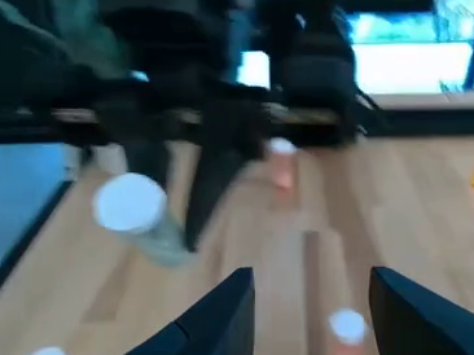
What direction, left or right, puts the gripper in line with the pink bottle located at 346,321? right
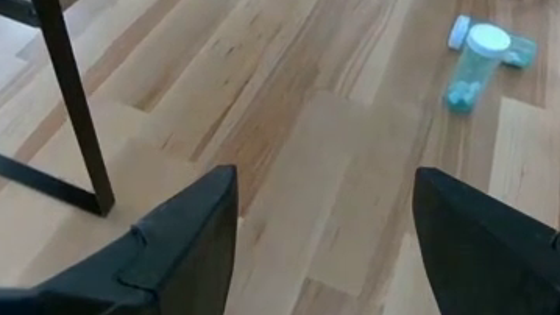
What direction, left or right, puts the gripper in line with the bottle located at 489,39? right
